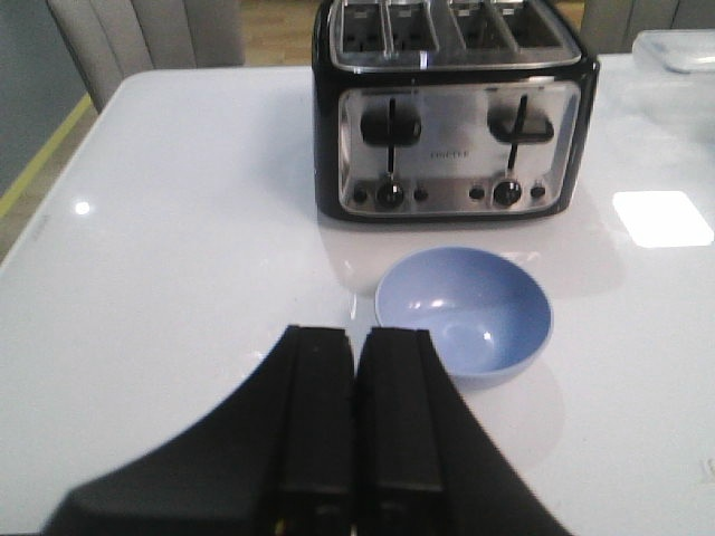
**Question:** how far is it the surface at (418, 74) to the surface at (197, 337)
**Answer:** 29.2 centimeters.

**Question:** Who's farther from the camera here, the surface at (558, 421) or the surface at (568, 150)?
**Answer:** The surface at (568, 150).

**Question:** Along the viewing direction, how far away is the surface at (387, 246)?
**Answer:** 55.1 centimeters.

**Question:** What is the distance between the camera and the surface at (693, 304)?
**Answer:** 48.5 centimeters.

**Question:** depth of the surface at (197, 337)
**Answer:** 46.9 centimeters.

